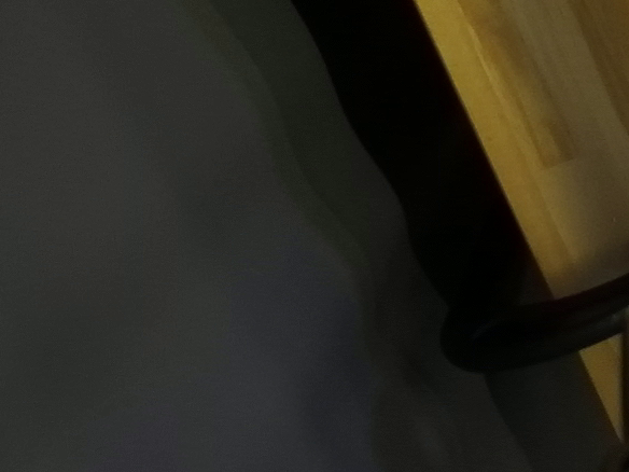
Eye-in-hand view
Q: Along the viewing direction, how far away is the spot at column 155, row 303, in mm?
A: 463 millimeters.
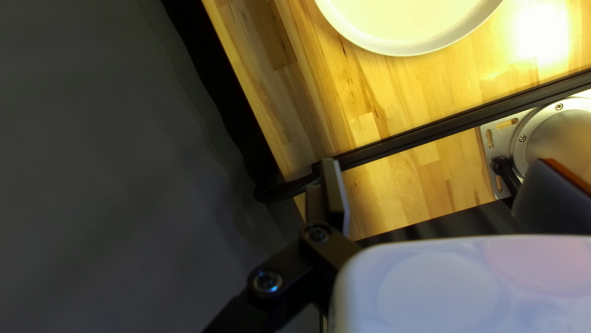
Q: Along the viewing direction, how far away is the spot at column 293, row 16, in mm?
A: 408 millimeters.
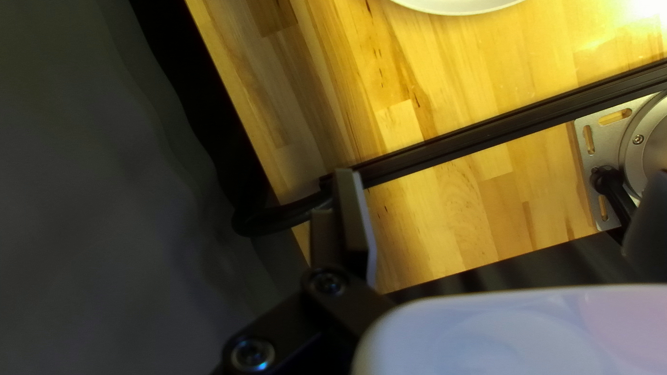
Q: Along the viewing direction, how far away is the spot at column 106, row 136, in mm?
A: 447 millimeters.
